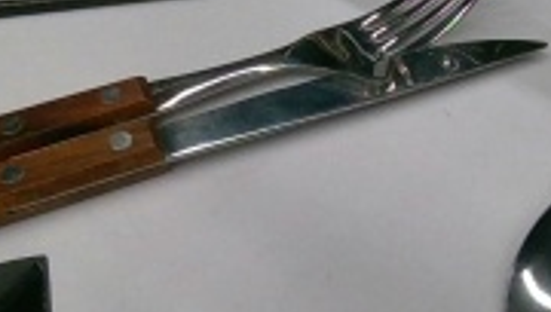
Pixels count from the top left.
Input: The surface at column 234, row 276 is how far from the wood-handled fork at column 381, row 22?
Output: Approx. 0.091m.
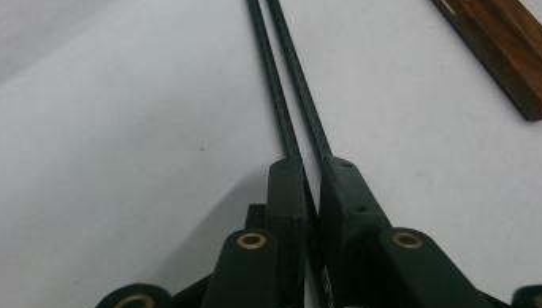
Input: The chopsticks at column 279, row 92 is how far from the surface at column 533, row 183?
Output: Approx. 0.102m.
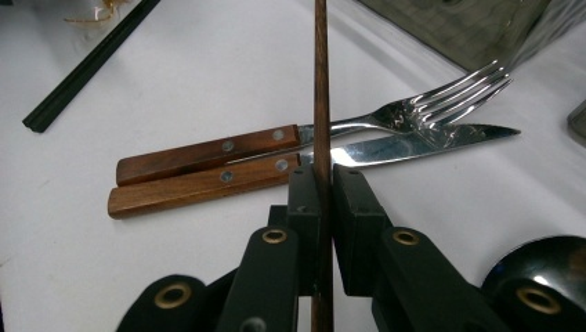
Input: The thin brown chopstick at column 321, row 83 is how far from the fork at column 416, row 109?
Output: Approx. 0.075m.
